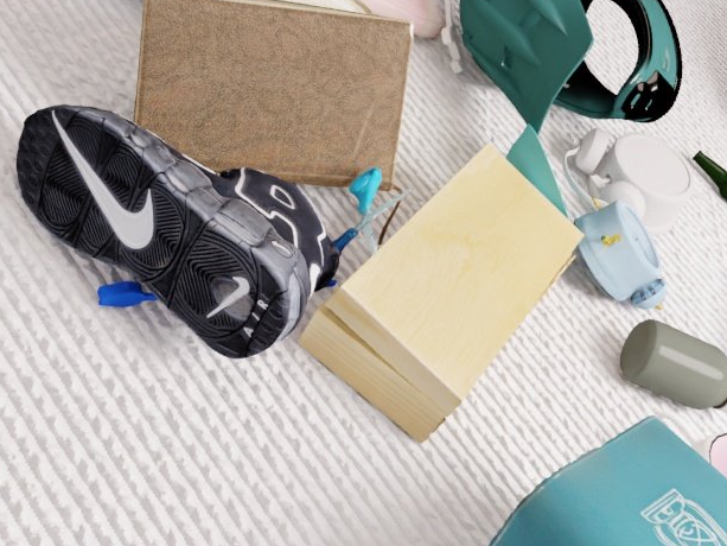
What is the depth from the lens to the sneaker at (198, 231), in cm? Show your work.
Edges: (27, 117), (304, 313)
True span parallel to the image plane ≈ 24.5 cm
Span in the image = √((304 − 27)² + (313 − 117)²) = 339 px
Focal length ≈ 1090 px
Distance from the camera = focal length × true span / span in the image = 1090 × 24.5 / 339 = 78.8 cm
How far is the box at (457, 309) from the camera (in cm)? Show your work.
Edges: (540, 192), (356, 391)
True span parallel to the image plane ≈ 21.9 cm
Span in the image = √((540 − 356)² + (391 − 192)²) = 271 px
Distance from the camera = focal length × true span / span in the image = 1090 × 21.9 / 271 = 88.1 cm
